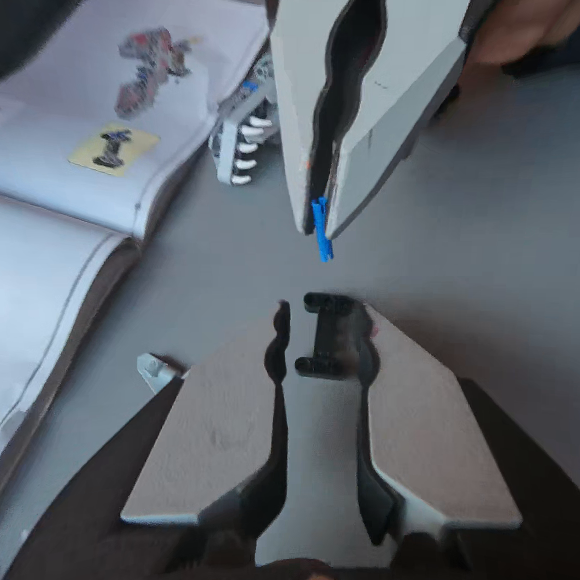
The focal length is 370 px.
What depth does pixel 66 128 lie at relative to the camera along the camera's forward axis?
22.7cm

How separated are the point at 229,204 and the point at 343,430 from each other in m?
0.133

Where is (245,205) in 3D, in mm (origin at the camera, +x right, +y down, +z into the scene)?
(-22, -43, 212)

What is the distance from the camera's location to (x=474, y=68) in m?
0.250

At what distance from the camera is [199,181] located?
221 millimetres

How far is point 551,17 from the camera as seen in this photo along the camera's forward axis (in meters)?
0.176

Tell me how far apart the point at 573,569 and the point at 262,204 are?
19.4 cm

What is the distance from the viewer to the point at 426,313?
0.581 ft

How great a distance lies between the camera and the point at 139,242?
200mm

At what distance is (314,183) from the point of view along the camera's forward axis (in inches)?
4.92

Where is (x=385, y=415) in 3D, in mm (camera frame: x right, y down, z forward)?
(22, 29, 79)

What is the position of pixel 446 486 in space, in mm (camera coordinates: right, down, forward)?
(29, 37, 61)

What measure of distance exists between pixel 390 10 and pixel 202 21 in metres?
0.204

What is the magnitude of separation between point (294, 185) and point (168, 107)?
153 mm

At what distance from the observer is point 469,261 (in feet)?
0.619

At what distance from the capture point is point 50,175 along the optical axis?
0.212 metres
